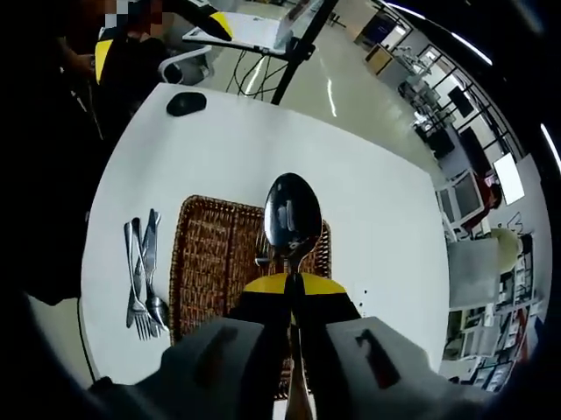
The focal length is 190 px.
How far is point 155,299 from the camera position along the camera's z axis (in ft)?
0.683

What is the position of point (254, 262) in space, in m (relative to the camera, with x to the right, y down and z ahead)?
(-0.062, 0.116, 0.305)

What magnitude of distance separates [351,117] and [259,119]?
6.501ft

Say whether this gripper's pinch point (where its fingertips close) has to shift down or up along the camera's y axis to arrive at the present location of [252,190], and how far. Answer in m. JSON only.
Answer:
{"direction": "up", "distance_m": 0.068}

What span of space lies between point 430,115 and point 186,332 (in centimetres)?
521.2

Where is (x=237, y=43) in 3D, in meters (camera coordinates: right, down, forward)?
(-0.123, -0.363, 0.315)

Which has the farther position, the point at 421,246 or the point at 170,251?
the point at 421,246

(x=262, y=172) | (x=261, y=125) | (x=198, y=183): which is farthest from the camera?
(x=261, y=125)

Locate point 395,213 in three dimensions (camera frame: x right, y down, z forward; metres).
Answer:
(0.325, 0.051, 0.506)

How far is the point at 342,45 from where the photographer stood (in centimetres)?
356.1

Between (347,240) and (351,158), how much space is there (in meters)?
0.241

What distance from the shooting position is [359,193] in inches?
18.54

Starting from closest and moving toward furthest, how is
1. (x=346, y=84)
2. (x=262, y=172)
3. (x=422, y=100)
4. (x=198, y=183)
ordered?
(x=198, y=183), (x=262, y=172), (x=346, y=84), (x=422, y=100)

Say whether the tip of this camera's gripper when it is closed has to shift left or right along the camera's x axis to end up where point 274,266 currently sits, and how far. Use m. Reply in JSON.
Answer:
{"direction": "left", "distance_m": 0.038}

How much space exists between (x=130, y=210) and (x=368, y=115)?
9.079 feet

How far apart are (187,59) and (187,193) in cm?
74.1

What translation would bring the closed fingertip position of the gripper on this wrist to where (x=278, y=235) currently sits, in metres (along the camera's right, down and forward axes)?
(-0.020, -0.026, 0.010)

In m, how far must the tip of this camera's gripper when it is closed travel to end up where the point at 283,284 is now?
0.031

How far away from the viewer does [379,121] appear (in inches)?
94.35

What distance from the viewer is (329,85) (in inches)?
86.71

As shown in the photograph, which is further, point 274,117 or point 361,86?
point 361,86

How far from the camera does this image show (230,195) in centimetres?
34.3

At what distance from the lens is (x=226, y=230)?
1.007 feet

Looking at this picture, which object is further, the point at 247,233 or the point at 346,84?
the point at 346,84

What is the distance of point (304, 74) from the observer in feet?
6.757

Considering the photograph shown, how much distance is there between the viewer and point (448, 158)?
271.8 centimetres

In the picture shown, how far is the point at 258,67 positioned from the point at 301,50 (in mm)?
1711
